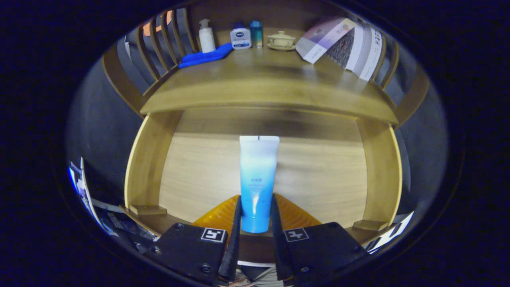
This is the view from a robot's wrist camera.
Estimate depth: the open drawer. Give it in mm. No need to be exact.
About 235 mm from the camera.

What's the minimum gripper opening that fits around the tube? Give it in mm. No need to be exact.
32 mm or so.

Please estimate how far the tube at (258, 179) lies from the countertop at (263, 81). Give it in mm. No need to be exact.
Just about 164 mm.

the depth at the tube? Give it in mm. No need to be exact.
Depth: 115 mm.

